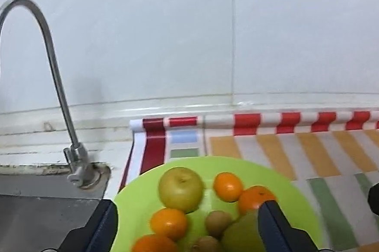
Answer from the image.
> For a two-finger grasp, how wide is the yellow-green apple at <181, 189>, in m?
Measured across, the yellow-green apple at <181, 189> comes to 0.047m.
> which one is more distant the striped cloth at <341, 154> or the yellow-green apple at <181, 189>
Between the striped cloth at <341, 154> and the yellow-green apple at <181, 189>, the greater distance from the camera belongs to the striped cloth.
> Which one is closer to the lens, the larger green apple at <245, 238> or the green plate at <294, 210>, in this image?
Weighing the larger green apple at <245, 238> against the green plate at <294, 210> for camera distance, the nearer is the larger green apple.
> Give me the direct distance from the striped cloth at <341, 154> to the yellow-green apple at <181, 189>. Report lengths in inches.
Measured point to point, the striped cloth at <341, 154> and the yellow-green apple at <181, 189> are 10.3in apart.
